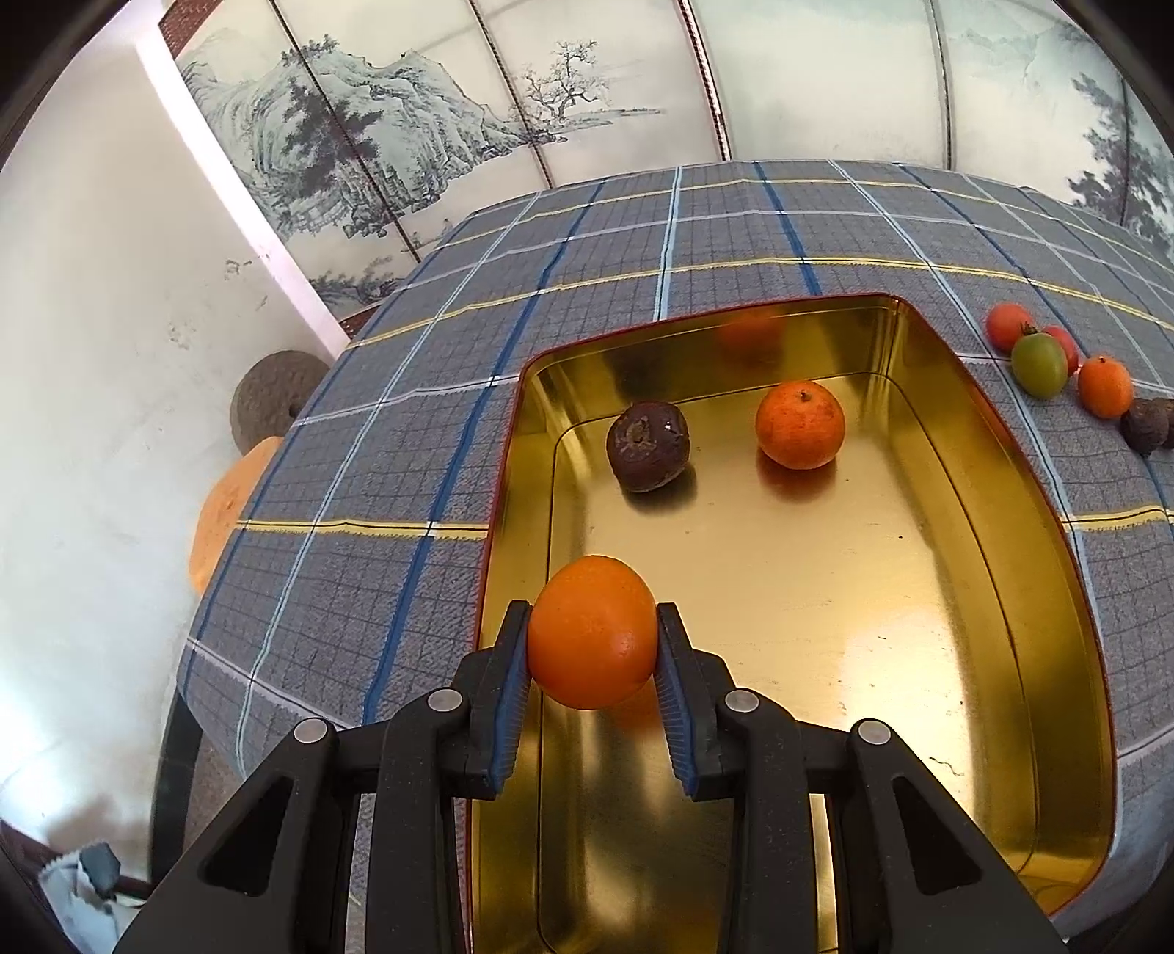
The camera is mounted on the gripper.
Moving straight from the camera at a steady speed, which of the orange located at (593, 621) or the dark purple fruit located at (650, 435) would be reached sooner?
The orange.
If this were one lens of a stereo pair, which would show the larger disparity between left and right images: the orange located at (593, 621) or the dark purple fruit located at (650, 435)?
The orange.
